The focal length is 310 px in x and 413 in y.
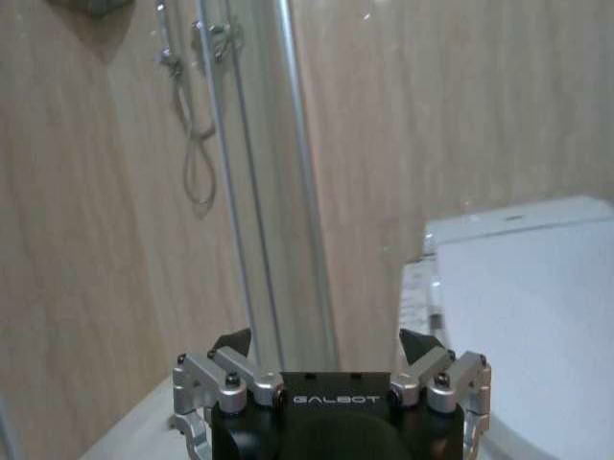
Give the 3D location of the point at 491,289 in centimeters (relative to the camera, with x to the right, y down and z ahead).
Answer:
(36.8, 8.2, 63.9)

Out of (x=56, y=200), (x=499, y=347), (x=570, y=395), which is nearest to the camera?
(x=570, y=395)

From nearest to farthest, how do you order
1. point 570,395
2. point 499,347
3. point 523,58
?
1. point 570,395
2. point 499,347
3. point 523,58

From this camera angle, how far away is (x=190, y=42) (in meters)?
1.221

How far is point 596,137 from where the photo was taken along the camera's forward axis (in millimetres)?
887

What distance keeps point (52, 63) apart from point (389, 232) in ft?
4.324

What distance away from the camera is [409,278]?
0.846 m

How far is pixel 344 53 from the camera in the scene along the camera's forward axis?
3.470 feet

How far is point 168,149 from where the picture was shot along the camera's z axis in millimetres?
1312

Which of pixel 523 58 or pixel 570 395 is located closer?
pixel 570 395

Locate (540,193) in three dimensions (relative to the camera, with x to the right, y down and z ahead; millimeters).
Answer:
(699, -99, 953)

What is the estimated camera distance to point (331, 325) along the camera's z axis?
1227mm

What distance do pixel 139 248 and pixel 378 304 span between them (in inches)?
42.67

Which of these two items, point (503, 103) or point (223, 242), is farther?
point (223, 242)

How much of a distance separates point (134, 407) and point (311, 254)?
3.045ft

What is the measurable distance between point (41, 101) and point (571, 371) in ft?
5.158

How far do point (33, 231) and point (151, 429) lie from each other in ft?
2.295

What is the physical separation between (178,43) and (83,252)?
0.711 metres

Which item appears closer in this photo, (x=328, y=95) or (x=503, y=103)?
(x=503, y=103)

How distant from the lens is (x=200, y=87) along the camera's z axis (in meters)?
1.220

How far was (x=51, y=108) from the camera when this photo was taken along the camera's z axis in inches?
44.68

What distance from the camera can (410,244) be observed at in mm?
1093

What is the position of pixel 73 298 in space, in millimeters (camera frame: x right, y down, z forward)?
(-876, 172, 1150)
